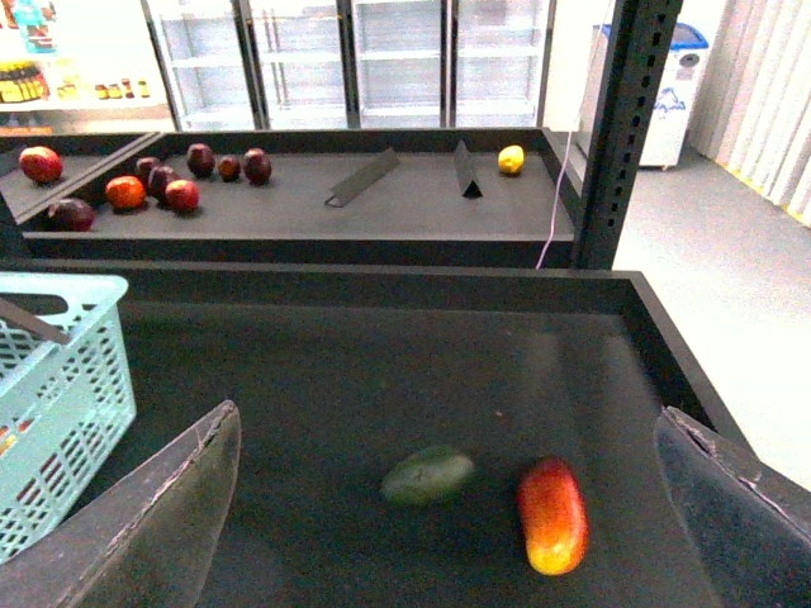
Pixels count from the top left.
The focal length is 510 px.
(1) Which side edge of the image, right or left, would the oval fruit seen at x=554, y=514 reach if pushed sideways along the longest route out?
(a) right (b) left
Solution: b
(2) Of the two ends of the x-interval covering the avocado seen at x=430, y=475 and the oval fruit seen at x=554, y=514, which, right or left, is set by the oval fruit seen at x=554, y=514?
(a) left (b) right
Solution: b
